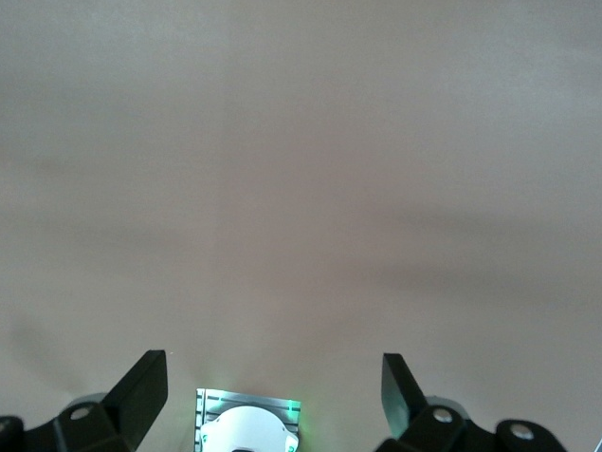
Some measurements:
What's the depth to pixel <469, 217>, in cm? 56.4 centimeters
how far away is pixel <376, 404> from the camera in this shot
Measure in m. 0.680 meters
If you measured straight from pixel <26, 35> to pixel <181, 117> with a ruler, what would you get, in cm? 23.2 centimeters
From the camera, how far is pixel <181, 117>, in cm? 53.2 centimeters
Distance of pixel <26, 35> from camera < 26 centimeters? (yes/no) no
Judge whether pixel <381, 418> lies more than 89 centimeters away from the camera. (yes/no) no
